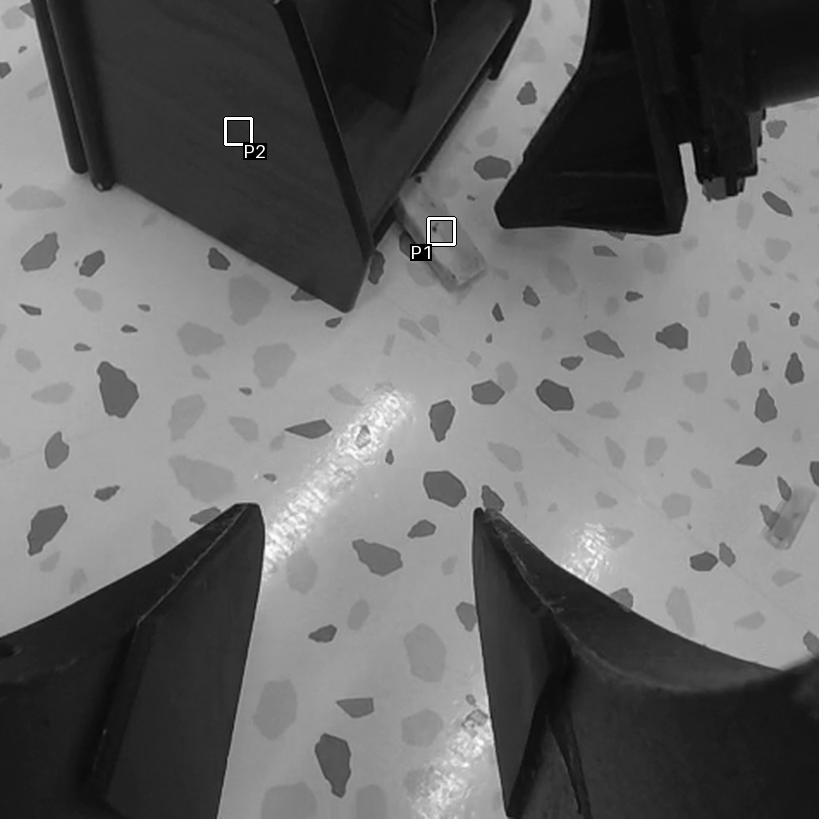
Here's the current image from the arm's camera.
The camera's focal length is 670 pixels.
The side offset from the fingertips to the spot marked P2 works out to 4.8cm to the left.
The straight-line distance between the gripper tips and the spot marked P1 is 20.6cm.
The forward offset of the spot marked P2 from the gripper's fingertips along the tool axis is 14.6cm.
